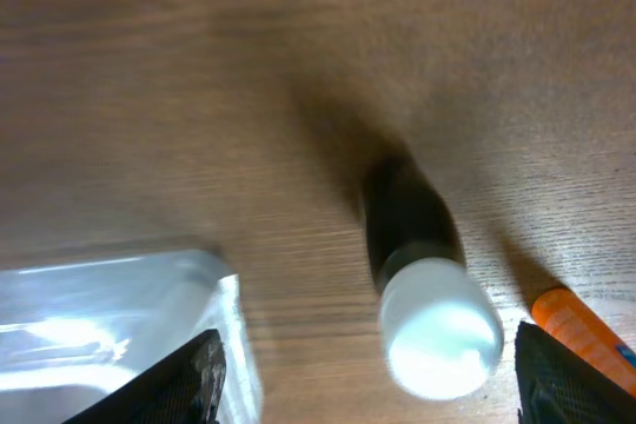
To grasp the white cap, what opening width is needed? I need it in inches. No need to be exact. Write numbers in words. One inch.
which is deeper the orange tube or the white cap The orange tube.
